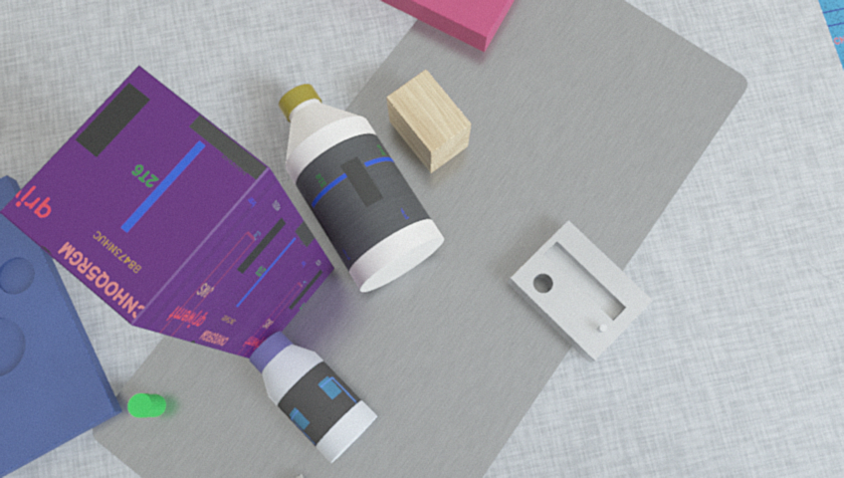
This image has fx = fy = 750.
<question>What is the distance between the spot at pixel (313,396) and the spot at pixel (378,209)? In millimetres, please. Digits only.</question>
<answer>133</answer>
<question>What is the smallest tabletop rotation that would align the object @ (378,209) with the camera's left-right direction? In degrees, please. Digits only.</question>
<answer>58</answer>
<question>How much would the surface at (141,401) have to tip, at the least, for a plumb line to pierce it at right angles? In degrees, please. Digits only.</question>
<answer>0</answer>
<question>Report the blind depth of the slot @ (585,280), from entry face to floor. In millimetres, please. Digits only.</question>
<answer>10</answer>
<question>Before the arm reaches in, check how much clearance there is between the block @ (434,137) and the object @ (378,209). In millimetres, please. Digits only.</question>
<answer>20</answer>
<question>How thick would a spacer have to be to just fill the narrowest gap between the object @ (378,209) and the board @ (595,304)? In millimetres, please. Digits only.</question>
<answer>56</answer>
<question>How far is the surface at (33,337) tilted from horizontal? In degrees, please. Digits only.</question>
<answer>0</answer>
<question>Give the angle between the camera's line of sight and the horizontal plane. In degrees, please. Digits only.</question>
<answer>77</answer>
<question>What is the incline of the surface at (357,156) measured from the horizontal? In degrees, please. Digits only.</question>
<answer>19</answer>
